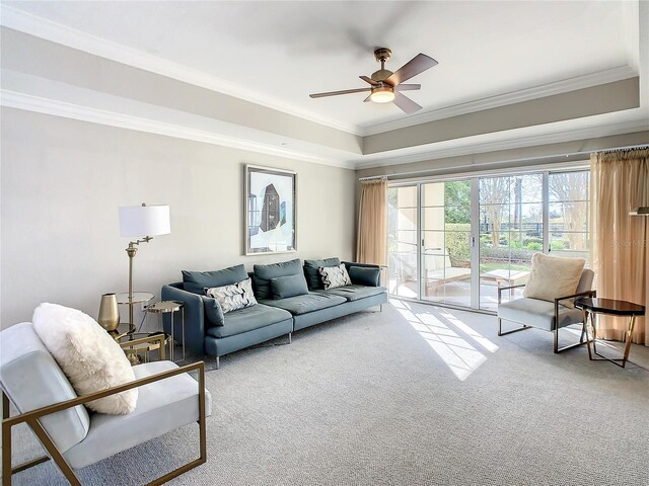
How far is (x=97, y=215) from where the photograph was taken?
348 cm

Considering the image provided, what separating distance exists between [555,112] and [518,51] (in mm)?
1144

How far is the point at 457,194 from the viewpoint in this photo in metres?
5.42

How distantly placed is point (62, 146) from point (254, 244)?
2.36 meters

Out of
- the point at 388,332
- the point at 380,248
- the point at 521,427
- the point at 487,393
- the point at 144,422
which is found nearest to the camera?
the point at 144,422

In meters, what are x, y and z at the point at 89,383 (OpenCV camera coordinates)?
(-1.15, 0.69, 1.73)

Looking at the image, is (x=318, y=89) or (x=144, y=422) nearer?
(x=144, y=422)

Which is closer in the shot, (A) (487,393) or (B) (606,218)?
(A) (487,393)

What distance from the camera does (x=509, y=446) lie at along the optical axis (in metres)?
2.14

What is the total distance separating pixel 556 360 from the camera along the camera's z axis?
3.44 metres

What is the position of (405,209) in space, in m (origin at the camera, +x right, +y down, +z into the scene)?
(1.39, -0.59, 6.10)

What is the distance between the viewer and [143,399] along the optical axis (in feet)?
6.36

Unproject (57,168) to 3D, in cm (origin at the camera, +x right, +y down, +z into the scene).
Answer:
(-244, -68, 324)

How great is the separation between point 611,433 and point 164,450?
9.18ft

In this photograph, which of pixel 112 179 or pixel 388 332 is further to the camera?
pixel 388 332

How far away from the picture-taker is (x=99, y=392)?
1.66m

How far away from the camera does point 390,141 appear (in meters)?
5.11

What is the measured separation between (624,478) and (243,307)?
10.8 ft

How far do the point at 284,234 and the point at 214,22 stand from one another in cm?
308

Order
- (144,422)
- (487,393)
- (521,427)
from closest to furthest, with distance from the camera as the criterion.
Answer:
1. (144,422)
2. (521,427)
3. (487,393)

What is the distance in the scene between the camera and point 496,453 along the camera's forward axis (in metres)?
2.08

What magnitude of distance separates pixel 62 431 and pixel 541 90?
4.81 meters

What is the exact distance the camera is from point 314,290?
518cm
